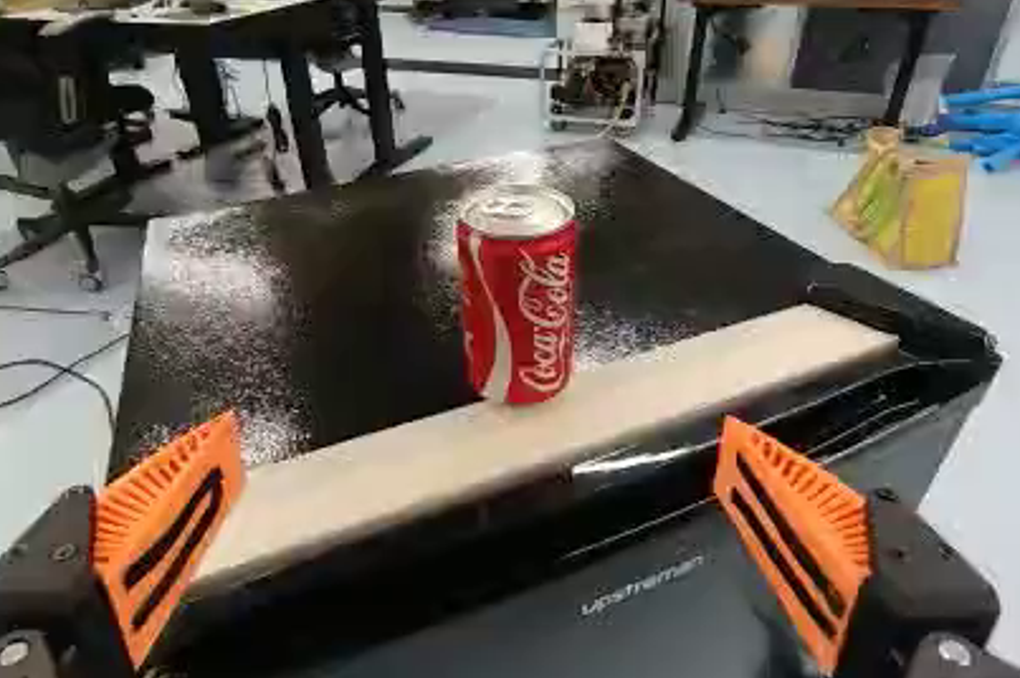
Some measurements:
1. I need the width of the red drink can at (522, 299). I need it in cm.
I'd put it at 5.4cm.
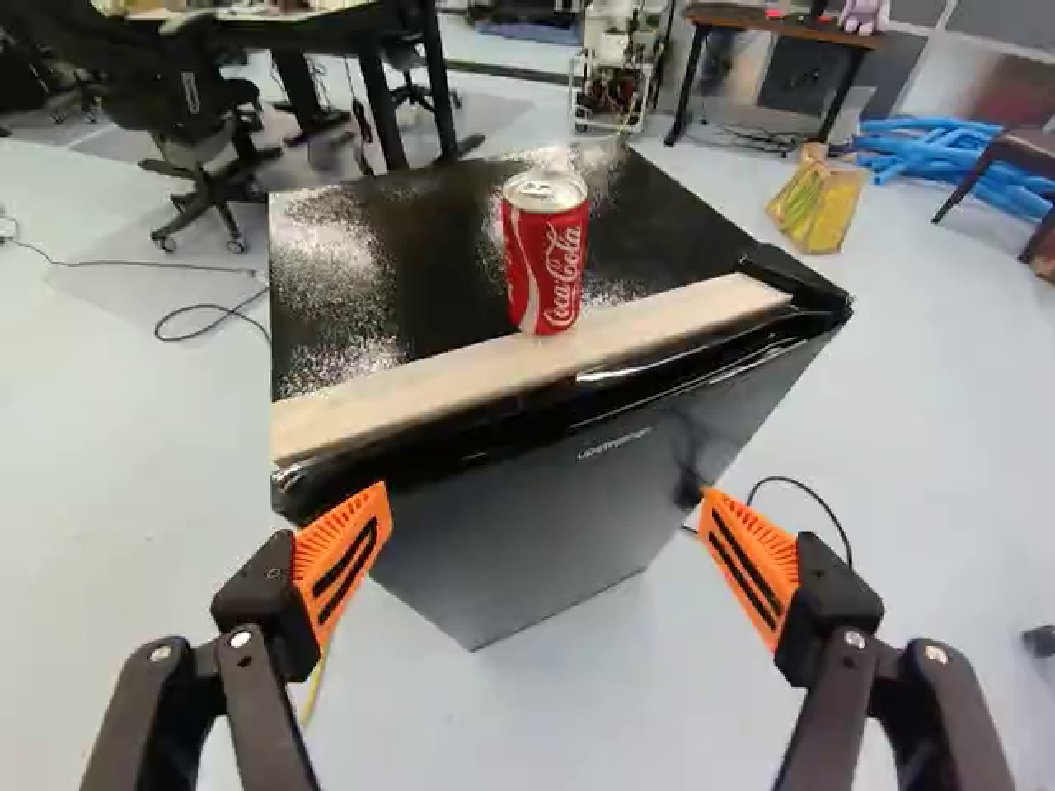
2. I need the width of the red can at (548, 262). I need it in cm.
I'd put it at 5.6cm.
